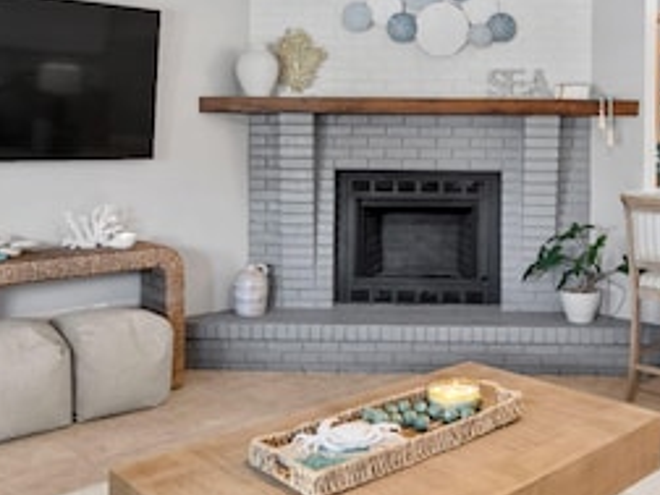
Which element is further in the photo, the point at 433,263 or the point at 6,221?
the point at 433,263

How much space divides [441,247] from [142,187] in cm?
171

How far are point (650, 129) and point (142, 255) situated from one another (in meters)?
2.71

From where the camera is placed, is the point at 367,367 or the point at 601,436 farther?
the point at 367,367

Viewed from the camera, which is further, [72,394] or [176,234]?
[176,234]

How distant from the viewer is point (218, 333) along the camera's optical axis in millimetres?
4412

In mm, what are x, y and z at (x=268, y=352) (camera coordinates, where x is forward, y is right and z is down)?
(4410, -300, 526)

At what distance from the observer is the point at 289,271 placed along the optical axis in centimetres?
465

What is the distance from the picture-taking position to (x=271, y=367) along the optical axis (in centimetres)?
441

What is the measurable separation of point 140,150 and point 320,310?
4.28ft

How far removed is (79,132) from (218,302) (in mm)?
1213

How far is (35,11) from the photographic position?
3.85 meters

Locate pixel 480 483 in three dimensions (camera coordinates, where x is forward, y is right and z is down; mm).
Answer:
(2053, 381, 571)

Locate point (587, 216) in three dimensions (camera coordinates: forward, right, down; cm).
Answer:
(437, 145, -18)

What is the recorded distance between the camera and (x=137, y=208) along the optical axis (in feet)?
14.3

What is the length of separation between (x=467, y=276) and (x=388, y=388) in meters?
2.12

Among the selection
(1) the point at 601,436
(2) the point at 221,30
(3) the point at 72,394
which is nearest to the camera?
(1) the point at 601,436

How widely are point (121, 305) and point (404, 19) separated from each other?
212 centimetres

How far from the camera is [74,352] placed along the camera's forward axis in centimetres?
374

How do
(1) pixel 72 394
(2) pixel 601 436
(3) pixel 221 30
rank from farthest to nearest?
(3) pixel 221 30
(1) pixel 72 394
(2) pixel 601 436

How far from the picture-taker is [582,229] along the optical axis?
13.9 ft

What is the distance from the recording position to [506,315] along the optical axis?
14.5 ft

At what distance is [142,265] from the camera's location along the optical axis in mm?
4018
